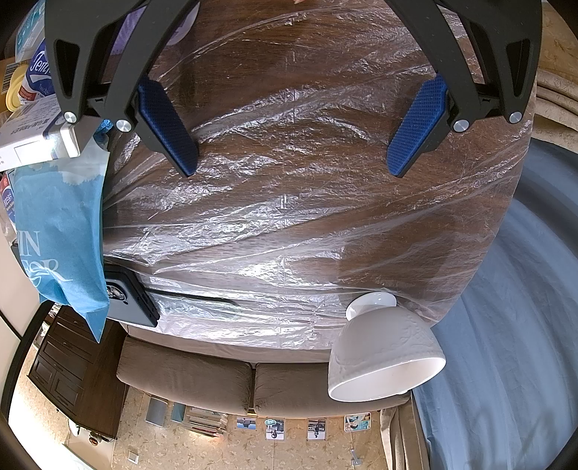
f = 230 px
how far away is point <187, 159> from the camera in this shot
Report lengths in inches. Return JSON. {"estimate_in": 3.7}
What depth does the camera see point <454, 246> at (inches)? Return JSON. {"estimate_in": 5.5}
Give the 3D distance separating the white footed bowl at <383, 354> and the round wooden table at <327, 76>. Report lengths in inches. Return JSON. {"estimate_in": 5.7}
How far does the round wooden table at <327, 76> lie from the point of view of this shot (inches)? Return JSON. {"estimate_in": 3.3}
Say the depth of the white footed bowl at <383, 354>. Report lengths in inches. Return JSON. {"estimate_in": 4.3}
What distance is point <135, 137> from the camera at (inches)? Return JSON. {"estimate_in": 3.8}
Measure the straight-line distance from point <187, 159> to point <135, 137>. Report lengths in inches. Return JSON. {"estimate_in": 1.6}
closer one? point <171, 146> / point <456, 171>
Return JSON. {"estimate": "point <171, 146>"}
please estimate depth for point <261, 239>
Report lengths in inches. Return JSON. {"estimate_in": 5.3}
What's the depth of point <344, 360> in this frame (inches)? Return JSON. {"estimate_in": 4.8}
